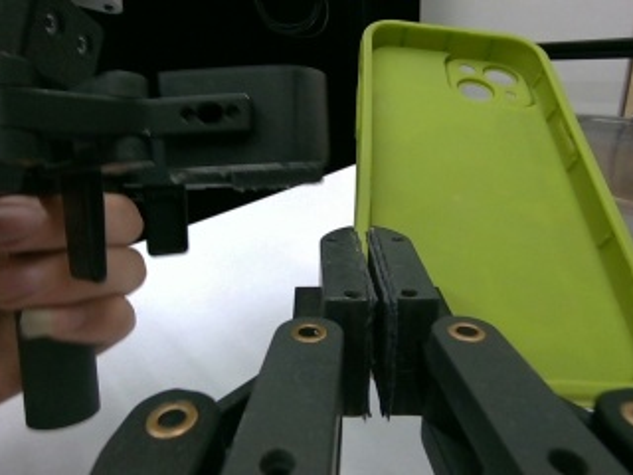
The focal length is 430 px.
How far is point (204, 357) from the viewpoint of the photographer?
0.279 m

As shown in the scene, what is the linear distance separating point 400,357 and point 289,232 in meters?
0.373

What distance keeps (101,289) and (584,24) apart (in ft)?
4.770

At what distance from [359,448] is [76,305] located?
5.55 inches

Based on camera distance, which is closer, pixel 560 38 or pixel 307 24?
pixel 560 38

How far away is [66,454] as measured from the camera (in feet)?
0.732

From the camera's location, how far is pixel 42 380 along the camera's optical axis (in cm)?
16.0

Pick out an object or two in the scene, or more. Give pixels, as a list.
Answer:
- case (501, 198)

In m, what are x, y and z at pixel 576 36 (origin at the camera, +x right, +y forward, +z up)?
(0.744, 1.207, 0.575)

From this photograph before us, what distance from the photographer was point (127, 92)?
101mm

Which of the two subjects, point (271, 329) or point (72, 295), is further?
point (271, 329)

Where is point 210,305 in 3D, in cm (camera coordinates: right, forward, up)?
(-8.1, 33.4, -5.3)

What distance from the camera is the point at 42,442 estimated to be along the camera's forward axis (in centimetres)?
23.2

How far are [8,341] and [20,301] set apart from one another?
0.108 feet

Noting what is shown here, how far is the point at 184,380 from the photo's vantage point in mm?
261

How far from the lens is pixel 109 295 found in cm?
17.2

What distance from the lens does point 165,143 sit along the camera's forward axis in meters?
0.106

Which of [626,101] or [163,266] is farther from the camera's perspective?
[626,101]
